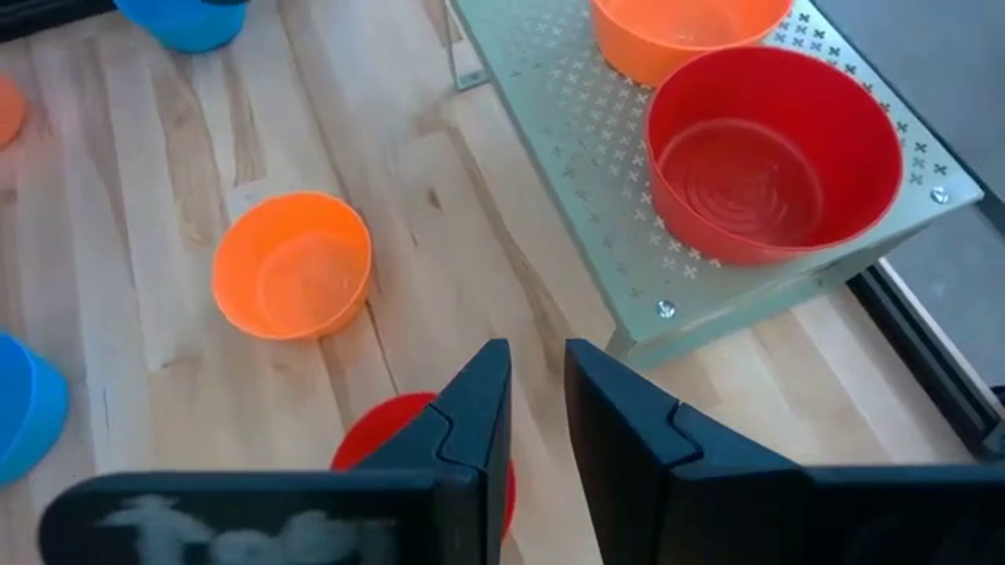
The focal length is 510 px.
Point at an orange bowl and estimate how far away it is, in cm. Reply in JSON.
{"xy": [291, 264], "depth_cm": 42.5}
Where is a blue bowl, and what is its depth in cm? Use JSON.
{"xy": [33, 383], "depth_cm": 35.2}
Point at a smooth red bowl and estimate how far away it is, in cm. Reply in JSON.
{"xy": [776, 162], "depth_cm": 28.9}
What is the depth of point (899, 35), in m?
1.657
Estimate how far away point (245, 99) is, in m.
0.503
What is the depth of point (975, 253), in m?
1.334
